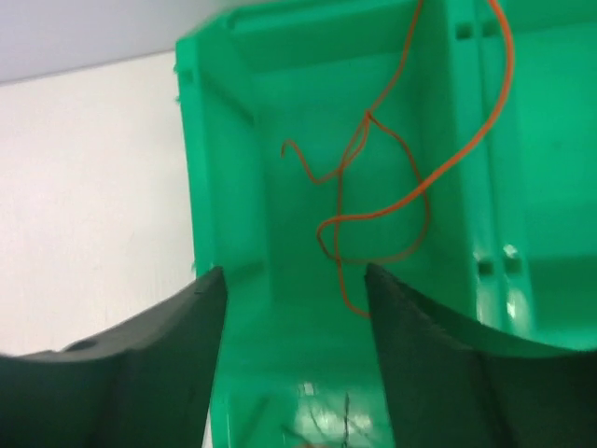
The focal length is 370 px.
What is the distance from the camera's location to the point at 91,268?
24.4cm

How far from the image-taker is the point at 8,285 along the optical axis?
256mm

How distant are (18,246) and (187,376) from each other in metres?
0.229

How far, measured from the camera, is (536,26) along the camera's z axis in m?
0.193

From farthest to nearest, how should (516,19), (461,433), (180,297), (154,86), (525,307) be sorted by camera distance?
1. (154,86)
2. (516,19)
3. (525,307)
4. (180,297)
5. (461,433)

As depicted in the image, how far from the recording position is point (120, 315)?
24.1cm

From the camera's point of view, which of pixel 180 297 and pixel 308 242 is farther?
pixel 308 242

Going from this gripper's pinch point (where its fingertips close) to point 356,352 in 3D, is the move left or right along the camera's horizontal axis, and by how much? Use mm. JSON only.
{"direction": "right", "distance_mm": 24}

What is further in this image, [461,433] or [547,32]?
[547,32]

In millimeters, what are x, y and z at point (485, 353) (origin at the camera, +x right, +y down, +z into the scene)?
(31, 21, 60)

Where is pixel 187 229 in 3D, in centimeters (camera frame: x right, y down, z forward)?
(-7.1, 0.0, 23.1)

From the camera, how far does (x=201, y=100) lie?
0.154 metres

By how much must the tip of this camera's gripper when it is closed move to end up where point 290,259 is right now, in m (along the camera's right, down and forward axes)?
(-0.004, 0.001, 0.069)

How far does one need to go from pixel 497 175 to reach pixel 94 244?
0.240 m

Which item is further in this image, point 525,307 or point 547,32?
point 547,32

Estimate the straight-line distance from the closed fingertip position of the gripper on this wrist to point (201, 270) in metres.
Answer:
0.040

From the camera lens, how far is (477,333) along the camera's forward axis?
78 mm

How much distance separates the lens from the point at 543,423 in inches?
1.95

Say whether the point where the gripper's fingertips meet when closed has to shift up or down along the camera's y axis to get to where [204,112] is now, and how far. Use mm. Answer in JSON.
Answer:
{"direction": "up", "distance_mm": 67}

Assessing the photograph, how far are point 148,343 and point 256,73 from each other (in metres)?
0.183

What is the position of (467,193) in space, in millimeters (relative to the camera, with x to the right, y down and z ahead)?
(63, -13, 137)

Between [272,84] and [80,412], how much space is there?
0.648 ft

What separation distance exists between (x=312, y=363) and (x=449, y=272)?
0.243 ft

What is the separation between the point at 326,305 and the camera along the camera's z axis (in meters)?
0.207

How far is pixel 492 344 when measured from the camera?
2.69 inches

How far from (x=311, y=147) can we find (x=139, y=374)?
0.166 m

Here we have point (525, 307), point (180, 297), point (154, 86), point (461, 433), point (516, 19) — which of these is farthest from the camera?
point (154, 86)
